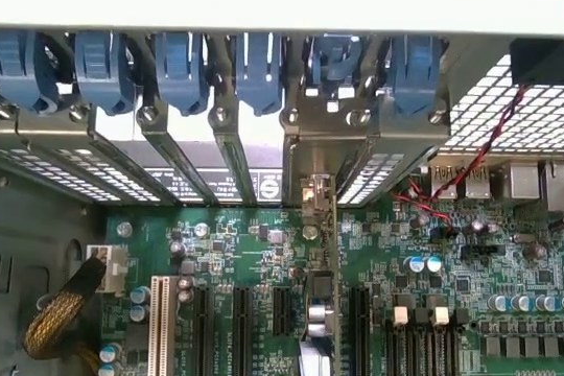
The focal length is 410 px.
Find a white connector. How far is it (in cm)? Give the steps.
Location: (113, 255)
Opposite edges: (107, 245), (107, 292)
Size in the image = 292 − 245 = 47 px
Real size ≈ 2.3 cm
Depth = focal length × real size ÷ size in the image = 410 × 2.3 ÷ 47 = 20.1 cm
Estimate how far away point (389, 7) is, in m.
0.07
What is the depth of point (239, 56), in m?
0.10
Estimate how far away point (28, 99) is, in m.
0.11
